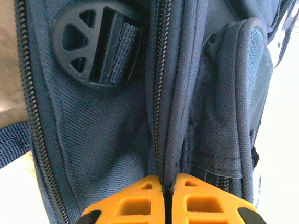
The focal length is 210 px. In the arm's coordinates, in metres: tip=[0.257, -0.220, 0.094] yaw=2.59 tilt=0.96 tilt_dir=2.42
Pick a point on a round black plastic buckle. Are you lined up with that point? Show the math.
Round black plastic buckle: pixel (96, 49)
Spot straight below the gripper: (123, 158)
Error right in the picture ≈ 0.002 m
Error up in the picture ≈ 0.056 m
Picture right, in the arm's axes = (cos(yaw), sin(yaw)) = (cos(2.59), sin(2.59)) = (-0.852, 0.524)
Picture up, in the arm's axes = (-sin(yaw), cos(yaw)) = (-0.524, -0.852)
Move = error right × picture right + error up × picture up = 0.002 × (-0.852, 0.524) + 0.056 × (-0.524, -0.852) = (-0.031, -0.047) m
New position = tip + move = (0.257, -0.220) + (-0.031, -0.047) = (0.226, -0.267) m
Distance to move = √((-0.031)² + (-0.047)²) = 0.056 m
Lined up (within 0.02 m)? 0.056 ≥ 0.02, so no
